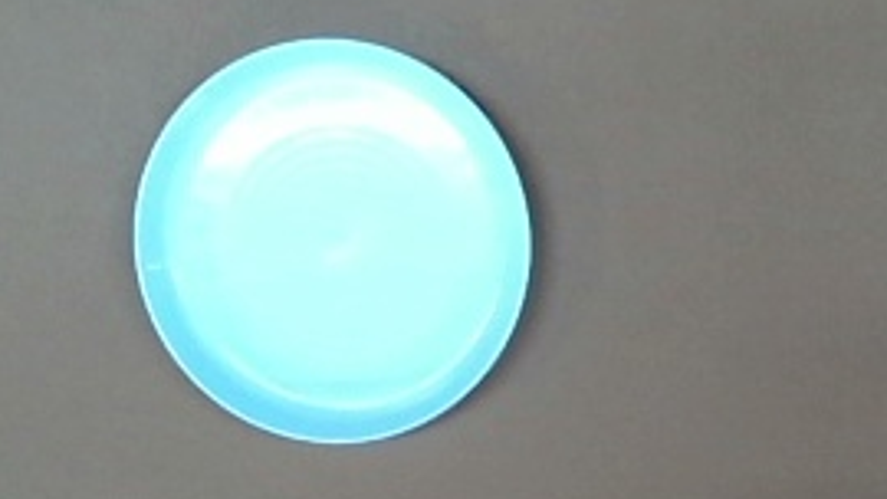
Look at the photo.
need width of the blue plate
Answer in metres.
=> 0.185
